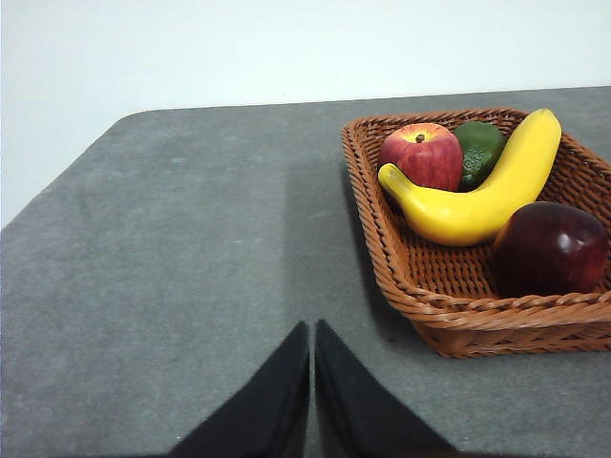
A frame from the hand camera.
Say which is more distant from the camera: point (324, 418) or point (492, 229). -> point (492, 229)
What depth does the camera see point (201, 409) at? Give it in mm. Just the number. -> 234
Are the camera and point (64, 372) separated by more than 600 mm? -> no
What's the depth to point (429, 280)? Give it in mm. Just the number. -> 304
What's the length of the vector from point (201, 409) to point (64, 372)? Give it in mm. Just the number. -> 92
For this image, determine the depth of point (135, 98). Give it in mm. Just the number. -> 683
